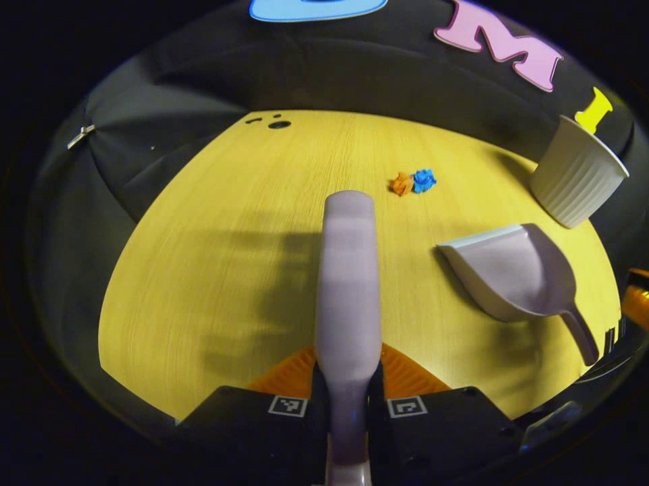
[request] what is distance of the pale lilac plastic small broom located at (349, 283) to the camera
Report lengths in cm. A rough figure will do.
[reply] 12cm.
[request] Farther one, point (351, 193) or point (363, 400)?
[reply] Point (351, 193).
[request] Compute the depth of the round yellow wood-grain desktop located at (197, 243) in camera coordinates. Report lengths in cm. A rough figure will do.
[reply] 25cm.
